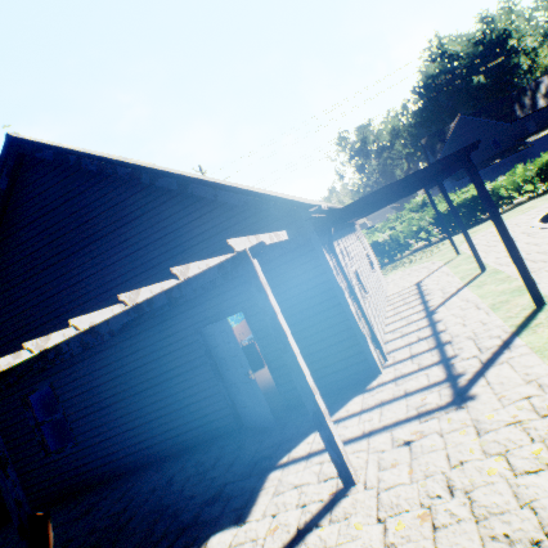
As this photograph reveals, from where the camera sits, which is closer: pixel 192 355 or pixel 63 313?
pixel 192 355

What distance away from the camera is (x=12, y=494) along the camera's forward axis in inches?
257

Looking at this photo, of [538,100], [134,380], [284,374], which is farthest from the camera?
[538,100]

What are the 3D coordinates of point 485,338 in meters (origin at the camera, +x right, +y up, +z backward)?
(3.68, -1.10, -7.11)

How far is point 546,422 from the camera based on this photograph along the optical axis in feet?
14.2

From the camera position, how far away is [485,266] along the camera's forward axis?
12.2 metres

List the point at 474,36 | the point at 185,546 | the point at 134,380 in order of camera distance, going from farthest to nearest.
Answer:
the point at 474,36 > the point at 134,380 > the point at 185,546

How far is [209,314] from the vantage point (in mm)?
8840

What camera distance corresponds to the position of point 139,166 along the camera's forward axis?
8270 millimetres

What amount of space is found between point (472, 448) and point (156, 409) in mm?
6912

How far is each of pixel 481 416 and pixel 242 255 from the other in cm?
346

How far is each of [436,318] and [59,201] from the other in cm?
908

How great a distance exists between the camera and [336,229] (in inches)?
414

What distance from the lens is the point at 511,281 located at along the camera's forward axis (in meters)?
9.57

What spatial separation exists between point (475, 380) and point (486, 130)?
195ft

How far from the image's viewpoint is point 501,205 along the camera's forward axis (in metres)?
23.5

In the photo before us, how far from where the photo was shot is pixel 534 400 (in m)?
4.78

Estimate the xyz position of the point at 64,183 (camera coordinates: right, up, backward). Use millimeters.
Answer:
(-4702, 2091, -9398)

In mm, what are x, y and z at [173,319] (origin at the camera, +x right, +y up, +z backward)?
(-2138, -923, -9097)

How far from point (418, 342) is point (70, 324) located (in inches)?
254

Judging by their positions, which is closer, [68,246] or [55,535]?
[55,535]

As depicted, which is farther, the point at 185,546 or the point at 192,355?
the point at 192,355

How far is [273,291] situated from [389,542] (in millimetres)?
5004
